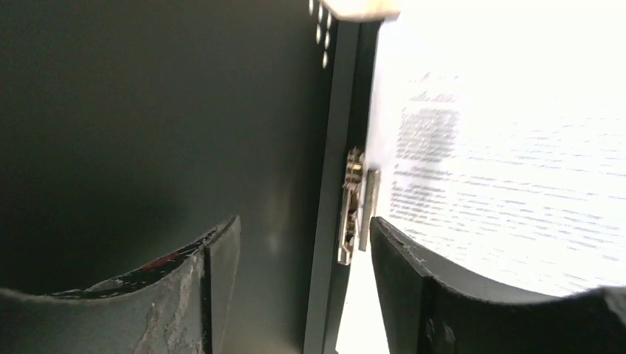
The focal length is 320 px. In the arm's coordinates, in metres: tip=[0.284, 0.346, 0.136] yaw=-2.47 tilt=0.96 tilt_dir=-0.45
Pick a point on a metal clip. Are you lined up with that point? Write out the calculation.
Metal clip: at (348, 225)
Going straight down, the gripper lands at: (386, 200)
Offset right in the image ≈ -0.032 m
Offset up in the image ≈ -0.022 m
Image right, in the arm's axes = (cos(yaw), sin(yaw)) = (cos(-2.47), sin(-2.47)) = (-0.783, -0.622)
Image up, in the arm's axes = (-sin(yaw), cos(yaw)) = (0.622, -0.783)
Move = offset right · image right + offset up · image up = -0.032 · (-0.783, -0.622) + (-0.022) · (0.622, -0.783) = (0.011, 0.037) m
Target = tip + move = (0.284, 0.346) + (0.011, 0.037) = (0.295, 0.383) m
Distance to move = √(0.011² + 0.037²) = 0.039 m
Lined up (within 0.02 m)? 0.039 ≥ 0.02, so no
